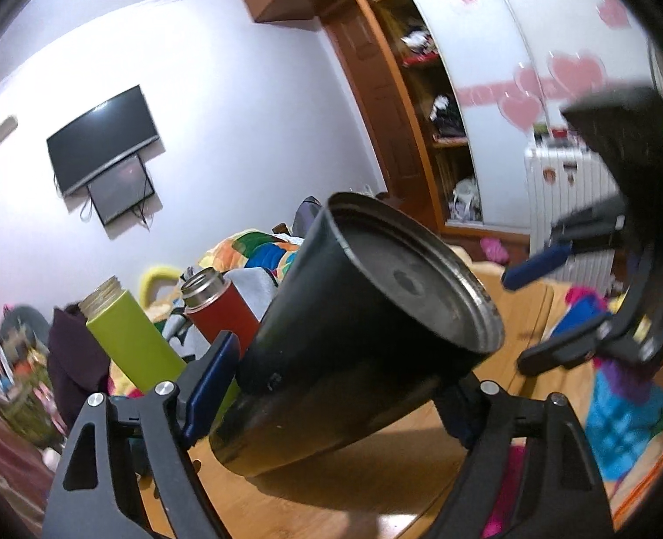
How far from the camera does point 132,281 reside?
1345 millimetres

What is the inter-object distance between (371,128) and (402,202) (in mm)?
758

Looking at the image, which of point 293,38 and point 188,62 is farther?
point 293,38

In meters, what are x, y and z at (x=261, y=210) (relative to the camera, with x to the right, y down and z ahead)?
(-0.506, -0.427, 1.848)

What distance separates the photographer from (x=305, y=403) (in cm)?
7.1

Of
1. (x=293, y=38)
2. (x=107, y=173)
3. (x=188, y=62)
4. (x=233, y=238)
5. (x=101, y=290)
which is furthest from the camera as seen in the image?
(x=293, y=38)

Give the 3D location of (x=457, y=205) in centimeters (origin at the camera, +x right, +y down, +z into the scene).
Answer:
(77.0, -38.4, 146.6)

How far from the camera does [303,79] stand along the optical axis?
6.029 ft

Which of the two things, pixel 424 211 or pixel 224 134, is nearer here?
pixel 224 134

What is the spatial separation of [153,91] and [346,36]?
1.663 metres

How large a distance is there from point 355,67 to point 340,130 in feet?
2.099

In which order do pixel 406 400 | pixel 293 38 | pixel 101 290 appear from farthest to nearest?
pixel 293 38, pixel 101 290, pixel 406 400

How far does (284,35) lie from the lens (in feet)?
5.304

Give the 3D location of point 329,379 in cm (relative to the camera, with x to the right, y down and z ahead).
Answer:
(0.0, 2.8, 6.4)

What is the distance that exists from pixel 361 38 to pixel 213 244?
207.0 centimetres

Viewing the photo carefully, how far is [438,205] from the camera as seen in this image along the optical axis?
147.7 cm

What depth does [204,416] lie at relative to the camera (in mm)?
71

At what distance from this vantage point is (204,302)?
9.13 inches

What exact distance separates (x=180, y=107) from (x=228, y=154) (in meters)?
0.499

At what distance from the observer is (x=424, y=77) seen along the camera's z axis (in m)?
1.228

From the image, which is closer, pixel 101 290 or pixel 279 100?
pixel 101 290

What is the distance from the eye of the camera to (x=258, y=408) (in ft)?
0.277

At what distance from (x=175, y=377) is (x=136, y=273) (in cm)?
156.4
